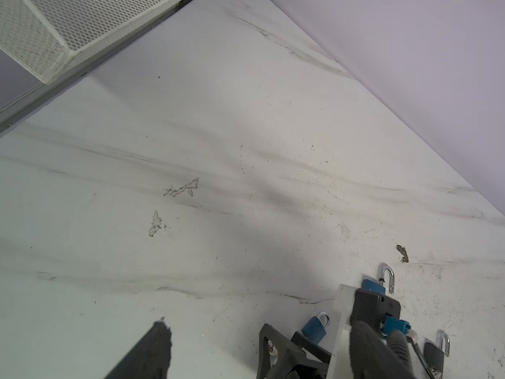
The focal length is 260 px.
Q: Would the blue padlock at (314, 329) remain out ahead of the end effector after it moves 90 millimetres forward?
[A] No
[B] Yes
A: [B] Yes
Q: Should the end effector go left or right so it's aligned with the blue padlock at (314, 329)?
[A] right
[B] left
A: [A] right
